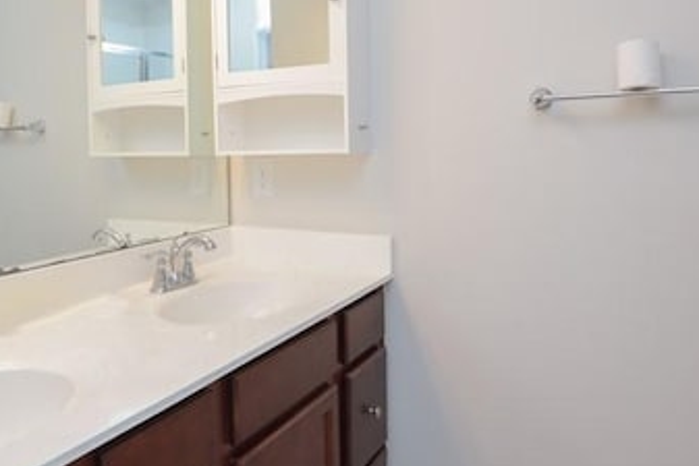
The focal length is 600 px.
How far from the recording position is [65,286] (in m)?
1.38

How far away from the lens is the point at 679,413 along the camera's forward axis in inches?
60.7

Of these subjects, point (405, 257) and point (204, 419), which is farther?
point (405, 257)

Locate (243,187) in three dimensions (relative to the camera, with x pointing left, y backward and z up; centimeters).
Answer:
(35, -194, 15)

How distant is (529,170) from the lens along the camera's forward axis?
157 cm

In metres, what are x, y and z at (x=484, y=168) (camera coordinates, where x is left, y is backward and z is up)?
(-0.34, -1.62, 0.18)

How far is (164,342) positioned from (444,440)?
0.93 meters

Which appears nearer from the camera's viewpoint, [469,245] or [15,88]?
[15,88]

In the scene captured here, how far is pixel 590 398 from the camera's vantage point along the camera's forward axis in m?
1.62

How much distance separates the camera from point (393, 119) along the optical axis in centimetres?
169

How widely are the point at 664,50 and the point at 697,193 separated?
1.08 feet

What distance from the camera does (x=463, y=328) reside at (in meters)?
1.72

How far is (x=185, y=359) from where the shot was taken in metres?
1.08

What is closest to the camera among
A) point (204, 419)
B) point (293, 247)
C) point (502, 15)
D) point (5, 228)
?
point (204, 419)

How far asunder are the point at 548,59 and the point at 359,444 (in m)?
1.09

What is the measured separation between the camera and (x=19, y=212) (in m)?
1.32

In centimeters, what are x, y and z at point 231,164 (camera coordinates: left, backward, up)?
(40, -195, 23)

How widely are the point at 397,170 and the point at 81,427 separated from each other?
1.12 metres

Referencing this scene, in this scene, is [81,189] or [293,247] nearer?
[81,189]

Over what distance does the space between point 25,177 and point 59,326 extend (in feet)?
1.19

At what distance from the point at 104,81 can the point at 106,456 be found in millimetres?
1043

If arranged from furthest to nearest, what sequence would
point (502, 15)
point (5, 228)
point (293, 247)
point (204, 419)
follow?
point (293, 247), point (502, 15), point (5, 228), point (204, 419)

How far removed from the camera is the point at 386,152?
1.72 metres
